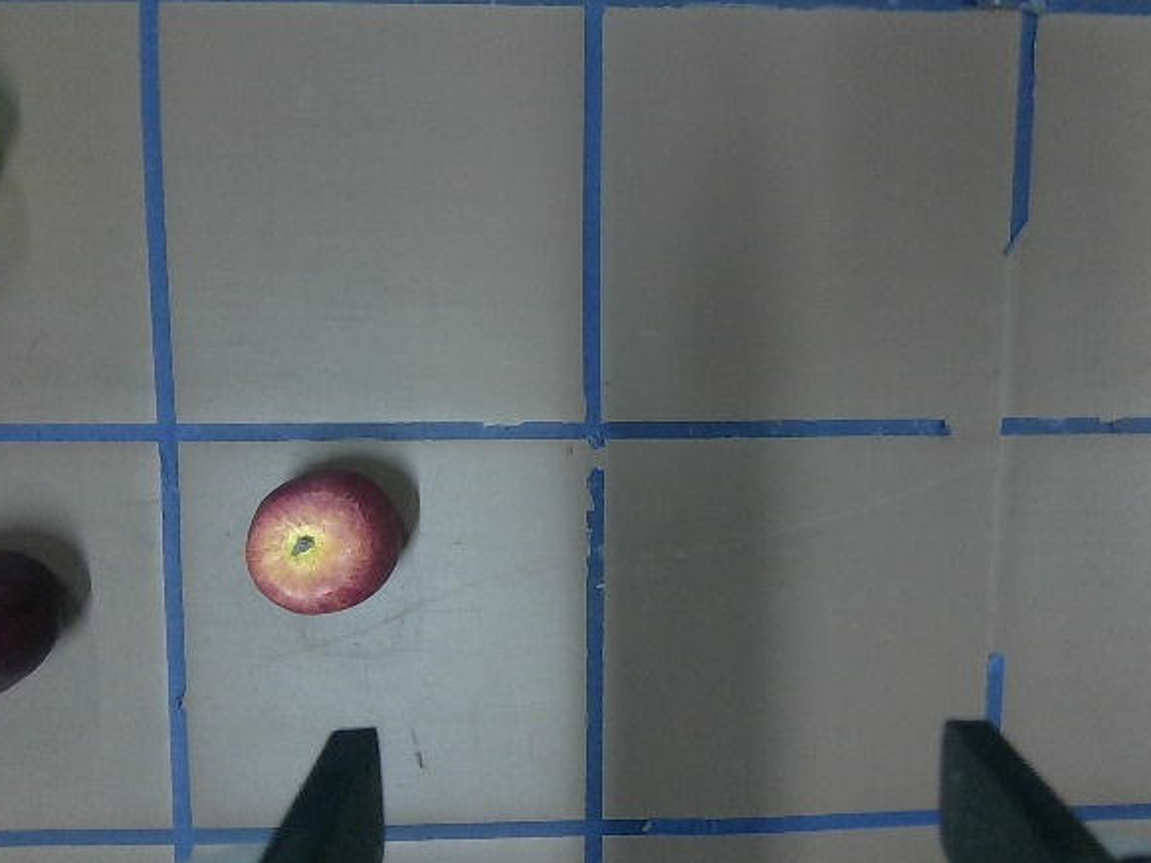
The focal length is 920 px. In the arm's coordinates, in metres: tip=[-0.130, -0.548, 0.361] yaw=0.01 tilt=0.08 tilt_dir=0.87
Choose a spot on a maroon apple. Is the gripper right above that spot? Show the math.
Maroon apple: at (4, 600)
Going straight down, the gripper lands at: (578, 482)
Gap right in the image ≈ -0.294 m
Gap up in the image ≈ -0.048 m
Image right, in the arm's axes = (cos(yaw), sin(yaw)) = (cos(0.01), sin(0.01)) = (1.000, 0.010)
Image up, in the arm's axes = (-sin(yaw), cos(yaw)) = (-0.010, 1.000)
Move = gap right * image right + gap up * image up = -0.294 * (1.000, 0.010) + (-0.048) * (-0.010, 1.000) = (-0.294, -0.051) m
New position = tip + move = (-0.130, -0.548) + (-0.294, -0.051) = (-0.424, -0.599) m
Length of the move = sqrt((-0.294)^2 + (-0.051)^2) = 0.298 m
Lined up (within 0.02 m)? 0.298 >= 0.02, so no
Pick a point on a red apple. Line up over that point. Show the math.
Red apple: at (325, 531)
Going straight down, the gripper lands at: (578, 482)
Gap right in the image ≈ -0.129 m
Gap up in the image ≈ -0.015 m
Image right, in the arm's axes = (cos(yaw), sin(yaw)) = (cos(0.01), sin(0.01)) = (1.000, 0.010)
Image up, in the arm's axes = (-sin(yaw), cos(yaw)) = (-0.010, 1.000)
Move = gap right * image right + gap up * image up = -0.129 * (1.000, 0.010) + (-0.015) * (-0.010, 1.000) = (-0.129, -0.016) m
New position = tip + move = (-0.130, -0.548) + (-0.129, -0.016) = (-0.259, -0.564) m
Length of the move = sqrt((-0.129)^2 + (-0.016)^2) = 0.130 m
Already lined up (within 0.02 m)? 0.130 >= 0.02, so no
